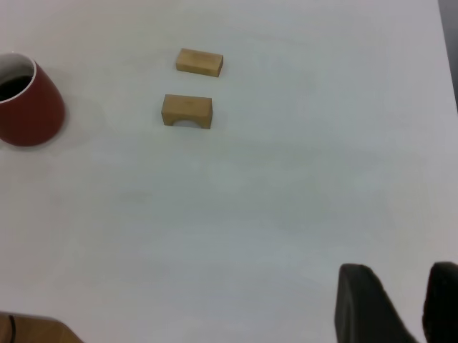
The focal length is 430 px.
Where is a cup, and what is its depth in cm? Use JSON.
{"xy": [28, 99], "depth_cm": 50.8}
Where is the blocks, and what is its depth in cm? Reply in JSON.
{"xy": [187, 110], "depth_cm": 56.2}
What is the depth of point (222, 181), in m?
0.55
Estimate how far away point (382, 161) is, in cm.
56.8
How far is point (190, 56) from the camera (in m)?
0.63
